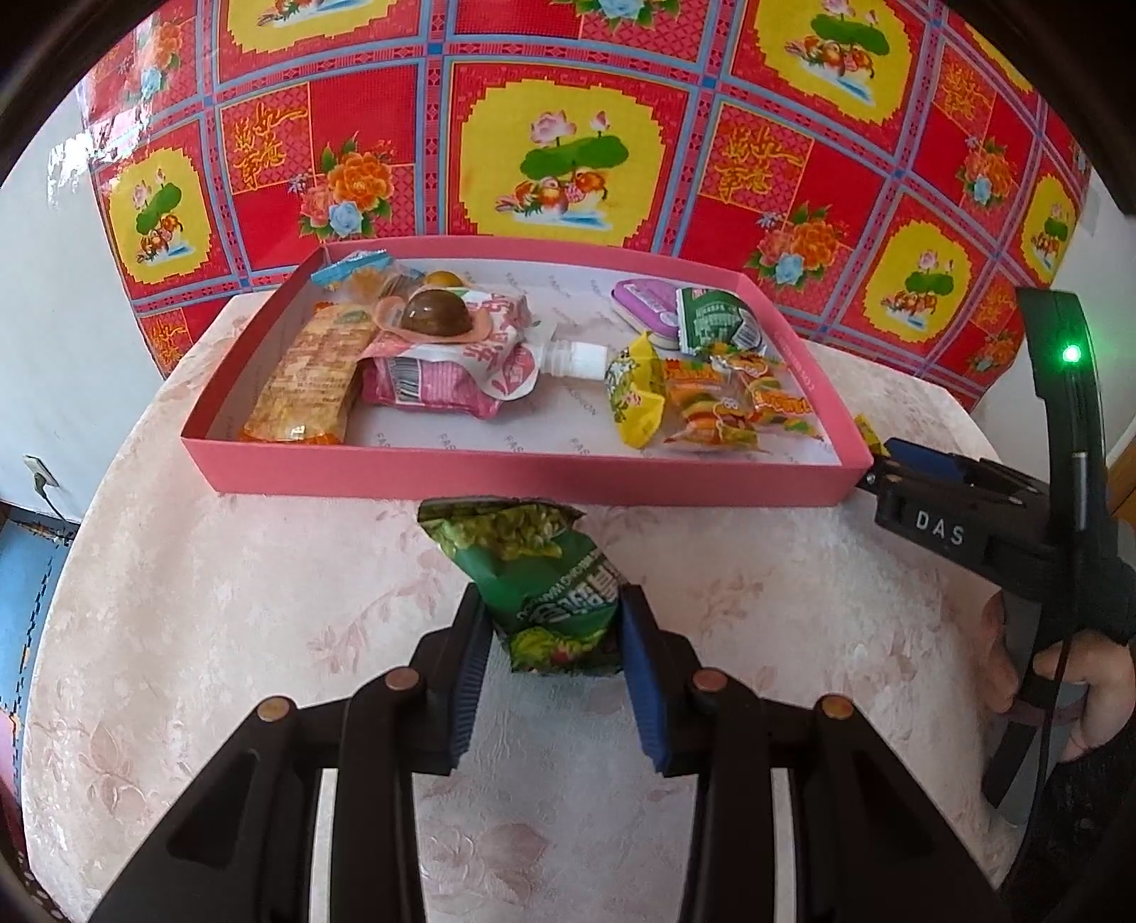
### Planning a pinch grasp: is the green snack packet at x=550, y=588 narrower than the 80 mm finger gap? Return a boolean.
True

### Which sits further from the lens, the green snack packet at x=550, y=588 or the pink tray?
Comparing the green snack packet at x=550, y=588 and the pink tray, the more distant object is the pink tray.

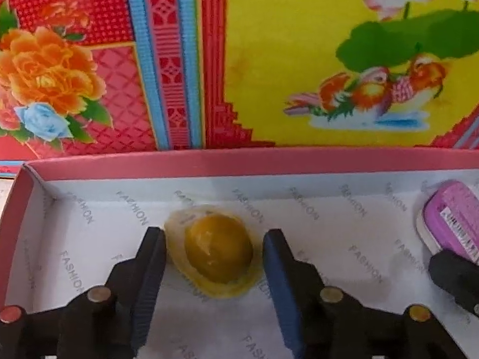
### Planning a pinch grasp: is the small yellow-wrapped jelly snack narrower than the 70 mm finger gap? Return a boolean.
True

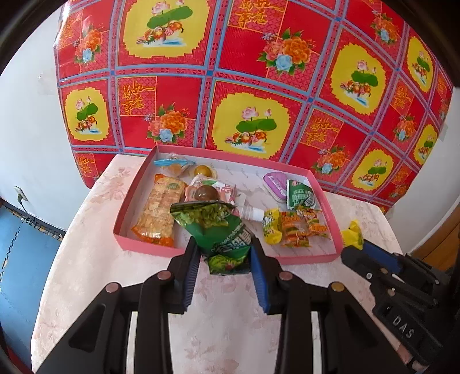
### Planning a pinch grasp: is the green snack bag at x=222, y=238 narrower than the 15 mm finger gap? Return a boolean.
False

